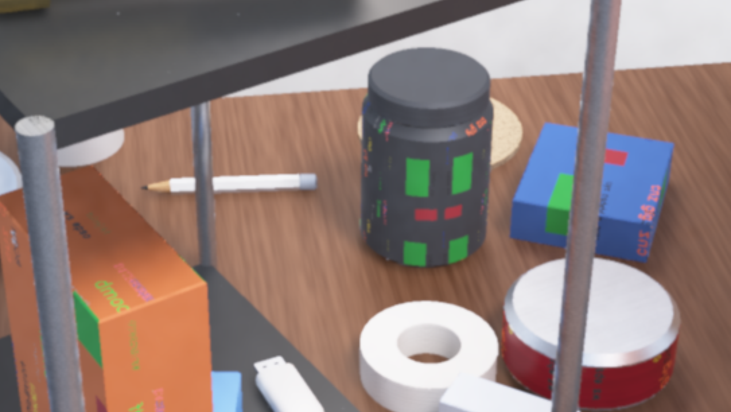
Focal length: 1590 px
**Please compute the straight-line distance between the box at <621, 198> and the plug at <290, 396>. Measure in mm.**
237 millimeters.

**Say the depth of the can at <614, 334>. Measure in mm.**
763 millimeters.

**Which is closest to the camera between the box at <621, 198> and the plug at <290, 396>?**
The plug.

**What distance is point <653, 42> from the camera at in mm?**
1336 millimeters.

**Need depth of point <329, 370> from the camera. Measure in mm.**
792 millimeters.

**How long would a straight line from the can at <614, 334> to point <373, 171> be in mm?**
158 millimeters.

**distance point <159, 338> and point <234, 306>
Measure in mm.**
301 millimeters.

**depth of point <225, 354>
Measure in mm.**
786 millimeters.

